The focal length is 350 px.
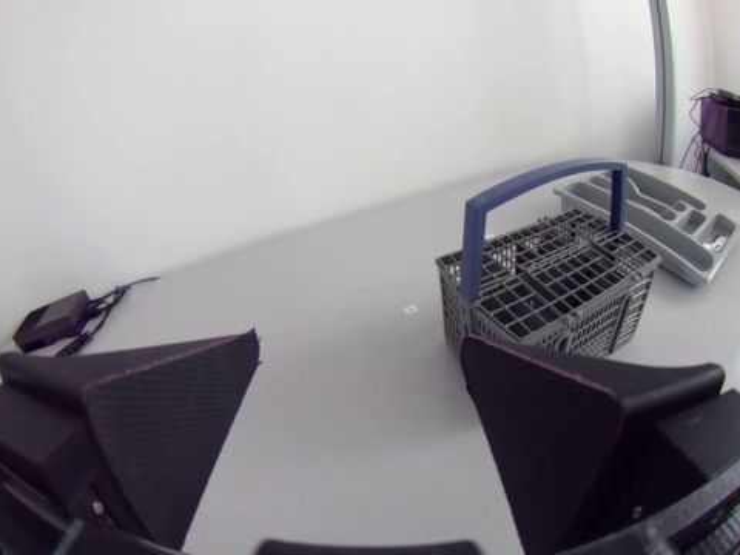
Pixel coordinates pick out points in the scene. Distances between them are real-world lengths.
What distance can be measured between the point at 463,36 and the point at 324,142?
0.426 meters

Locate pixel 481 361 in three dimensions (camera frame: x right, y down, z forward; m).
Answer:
(0.031, 0.024, 0.091)

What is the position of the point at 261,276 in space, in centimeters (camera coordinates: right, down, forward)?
(-20.6, 0.0, 64.2)

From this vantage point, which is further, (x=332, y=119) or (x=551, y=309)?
(x=332, y=119)

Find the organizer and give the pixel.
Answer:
(691, 262)

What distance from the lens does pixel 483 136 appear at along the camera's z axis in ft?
2.657

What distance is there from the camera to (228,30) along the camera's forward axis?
523 mm

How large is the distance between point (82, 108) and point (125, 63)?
0.138 m

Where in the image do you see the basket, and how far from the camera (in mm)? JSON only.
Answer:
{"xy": [552, 278], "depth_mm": 295}

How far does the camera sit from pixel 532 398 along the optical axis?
0.065m

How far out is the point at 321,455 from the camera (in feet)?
1.050

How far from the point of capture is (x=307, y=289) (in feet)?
1.901

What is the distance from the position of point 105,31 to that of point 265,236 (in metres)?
0.614

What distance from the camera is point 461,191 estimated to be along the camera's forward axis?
80.3 cm

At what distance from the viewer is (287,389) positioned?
404 mm

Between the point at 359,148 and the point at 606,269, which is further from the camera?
the point at 359,148

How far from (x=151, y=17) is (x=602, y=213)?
3.063 feet

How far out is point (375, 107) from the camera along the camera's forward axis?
69.9 cm

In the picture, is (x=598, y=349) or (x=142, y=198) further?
(x=142, y=198)
